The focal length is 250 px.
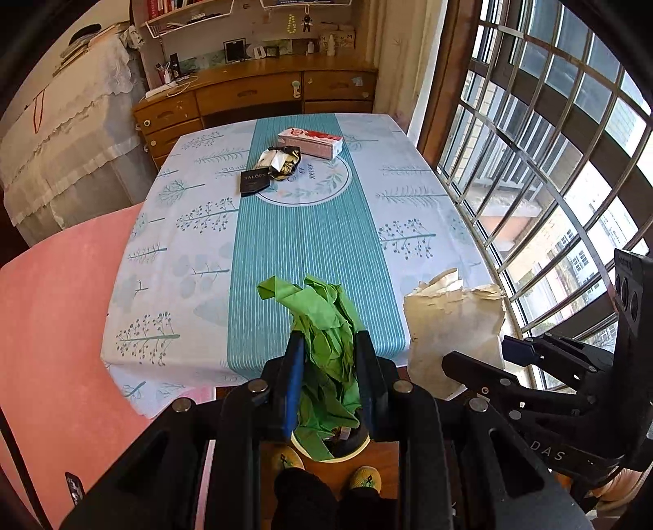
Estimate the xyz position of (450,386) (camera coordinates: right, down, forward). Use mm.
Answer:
(83, 74, 141)

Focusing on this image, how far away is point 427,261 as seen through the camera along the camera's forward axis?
1.215ft

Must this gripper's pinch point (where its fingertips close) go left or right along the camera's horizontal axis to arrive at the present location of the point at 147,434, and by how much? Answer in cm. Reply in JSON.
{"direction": "left", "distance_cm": 5.2}

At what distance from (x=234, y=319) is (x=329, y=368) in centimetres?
23.9

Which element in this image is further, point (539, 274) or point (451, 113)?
point (451, 113)

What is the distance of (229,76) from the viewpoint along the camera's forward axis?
0.787 m

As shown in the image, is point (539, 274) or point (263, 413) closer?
point (263, 413)

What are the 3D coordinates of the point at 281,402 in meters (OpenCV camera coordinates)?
(-0.014, 0.040, 0.072)

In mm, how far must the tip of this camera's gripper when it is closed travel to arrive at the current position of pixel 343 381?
26

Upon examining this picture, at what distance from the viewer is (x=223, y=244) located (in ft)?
1.237

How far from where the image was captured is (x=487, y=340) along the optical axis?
0.143 meters

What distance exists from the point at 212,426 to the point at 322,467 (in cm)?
91.2

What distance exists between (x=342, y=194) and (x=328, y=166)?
0.091 meters

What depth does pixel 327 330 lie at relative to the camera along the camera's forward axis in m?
0.110

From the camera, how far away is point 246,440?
0.053 meters

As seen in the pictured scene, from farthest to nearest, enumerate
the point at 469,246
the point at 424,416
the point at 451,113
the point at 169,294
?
the point at 451,113
the point at 469,246
the point at 169,294
the point at 424,416

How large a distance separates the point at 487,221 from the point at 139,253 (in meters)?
1.090

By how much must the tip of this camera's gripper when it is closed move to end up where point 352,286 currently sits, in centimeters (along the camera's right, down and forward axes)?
(3.7, -2.0, 21.4)

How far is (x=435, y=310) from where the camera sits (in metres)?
0.138

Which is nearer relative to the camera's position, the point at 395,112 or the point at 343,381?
the point at 343,381

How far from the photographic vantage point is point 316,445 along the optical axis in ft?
0.346

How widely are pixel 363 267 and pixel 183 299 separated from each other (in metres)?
0.271

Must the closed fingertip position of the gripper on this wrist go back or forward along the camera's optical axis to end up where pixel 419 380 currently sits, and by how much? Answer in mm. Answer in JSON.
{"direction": "forward", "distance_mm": 23}

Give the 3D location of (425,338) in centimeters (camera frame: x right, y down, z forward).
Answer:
(6.1, 3.8, 14.3)

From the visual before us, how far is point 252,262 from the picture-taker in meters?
0.361

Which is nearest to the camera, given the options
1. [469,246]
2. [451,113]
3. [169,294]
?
[169,294]

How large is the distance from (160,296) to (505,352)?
431mm
